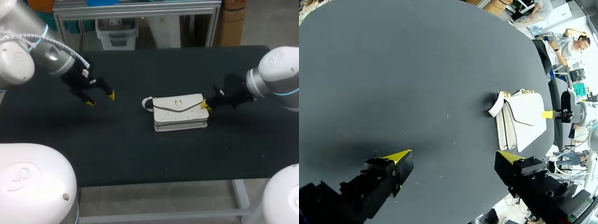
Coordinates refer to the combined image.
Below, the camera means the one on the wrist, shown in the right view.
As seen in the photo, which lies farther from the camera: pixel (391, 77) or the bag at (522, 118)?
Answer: The bag at (522, 118).
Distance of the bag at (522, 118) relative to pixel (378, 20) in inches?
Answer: 16.8 inches.
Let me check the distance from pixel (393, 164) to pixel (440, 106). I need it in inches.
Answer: 6.5 inches.
